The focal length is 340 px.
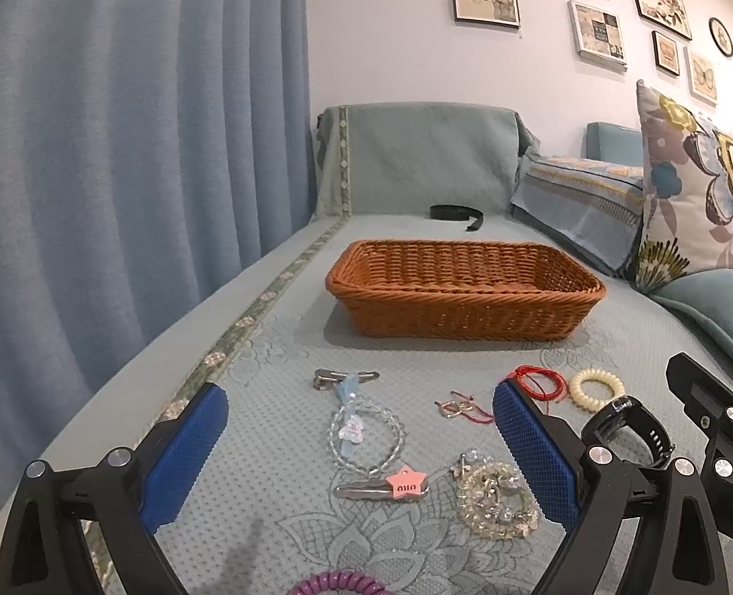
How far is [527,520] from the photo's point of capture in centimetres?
14.9

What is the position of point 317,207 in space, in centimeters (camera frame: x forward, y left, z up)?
(124.8, 18.5, 33.6)

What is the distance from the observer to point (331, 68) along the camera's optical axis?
4.061 ft

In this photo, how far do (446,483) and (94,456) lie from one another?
10.84 inches

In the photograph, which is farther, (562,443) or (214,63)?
(214,63)

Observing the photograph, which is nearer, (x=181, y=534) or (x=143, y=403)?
(x=181, y=534)

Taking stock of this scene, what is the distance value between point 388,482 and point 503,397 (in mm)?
115

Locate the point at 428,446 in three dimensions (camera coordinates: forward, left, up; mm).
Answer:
(216, -42, -101)

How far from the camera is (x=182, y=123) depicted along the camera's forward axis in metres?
0.544

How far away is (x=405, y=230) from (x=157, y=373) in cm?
73.1

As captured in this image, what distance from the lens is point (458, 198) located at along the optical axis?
3.926 ft

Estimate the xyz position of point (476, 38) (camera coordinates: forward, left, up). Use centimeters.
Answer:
(111.8, -48.7, 112.7)

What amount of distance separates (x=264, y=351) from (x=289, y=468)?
16.3cm

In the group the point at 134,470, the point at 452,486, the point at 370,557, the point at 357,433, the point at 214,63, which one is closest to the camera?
the point at 134,470

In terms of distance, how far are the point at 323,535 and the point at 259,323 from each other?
0.956 feet

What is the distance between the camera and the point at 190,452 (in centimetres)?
7.9

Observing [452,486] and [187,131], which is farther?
[187,131]

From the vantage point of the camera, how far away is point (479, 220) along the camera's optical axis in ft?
3.297

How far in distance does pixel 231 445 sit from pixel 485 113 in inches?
53.49

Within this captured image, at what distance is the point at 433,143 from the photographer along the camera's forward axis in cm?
117.9

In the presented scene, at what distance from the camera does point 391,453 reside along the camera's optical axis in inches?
8.32

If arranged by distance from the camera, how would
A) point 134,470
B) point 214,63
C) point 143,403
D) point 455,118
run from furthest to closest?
point 455,118 → point 214,63 → point 143,403 → point 134,470

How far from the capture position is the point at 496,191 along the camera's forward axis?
1.173 m
